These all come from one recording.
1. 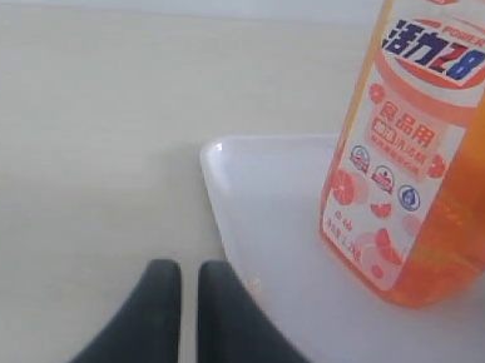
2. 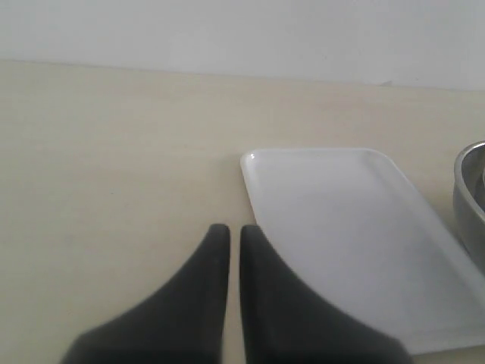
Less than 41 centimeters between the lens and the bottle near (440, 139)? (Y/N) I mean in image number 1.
Y
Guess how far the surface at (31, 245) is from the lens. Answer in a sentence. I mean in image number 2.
In camera coordinates, the surface at (31, 245) has a depth of 31.1 centimeters.
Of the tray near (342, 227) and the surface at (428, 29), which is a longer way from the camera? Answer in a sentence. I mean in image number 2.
Checking the tray near (342, 227) against the surface at (428, 29), the farther from the camera turns out to be the surface at (428, 29).
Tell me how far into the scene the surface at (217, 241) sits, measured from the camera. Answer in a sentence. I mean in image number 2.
Seen from the camera, the surface at (217, 241) lies at a depth of 10.4 centimeters.
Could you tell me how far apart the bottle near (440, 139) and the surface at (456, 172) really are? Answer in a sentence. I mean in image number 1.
From the bottle near (440, 139) to the surface at (456, 172) it is 1.6 centimeters.
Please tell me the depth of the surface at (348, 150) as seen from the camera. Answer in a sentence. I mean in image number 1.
The camera is separated from the surface at (348, 150) by 33.0 centimeters.
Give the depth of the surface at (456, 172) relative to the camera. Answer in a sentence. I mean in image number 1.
The surface at (456, 172) has a depth from the camera of 28.2 centimeters.
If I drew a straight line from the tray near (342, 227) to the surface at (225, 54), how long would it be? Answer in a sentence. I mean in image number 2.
The Euclidean distance from the tray near (342, 227) to the surface at (225, 54) measures 38.5 centimeters.
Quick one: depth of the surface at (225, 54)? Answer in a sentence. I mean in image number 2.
From the lens, the surface at (225, 54) is about 63.0 centimeters away.
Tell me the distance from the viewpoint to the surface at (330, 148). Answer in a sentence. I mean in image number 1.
The camera is separated from the surface at (330, 148) by 47.0 centimeters.
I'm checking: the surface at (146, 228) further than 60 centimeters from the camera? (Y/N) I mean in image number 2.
N
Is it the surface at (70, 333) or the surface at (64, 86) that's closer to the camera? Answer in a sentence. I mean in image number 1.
Between the surface at (70, 333) and the surface at (64, 86), the one closer to the camera is the surface at (70, 333).
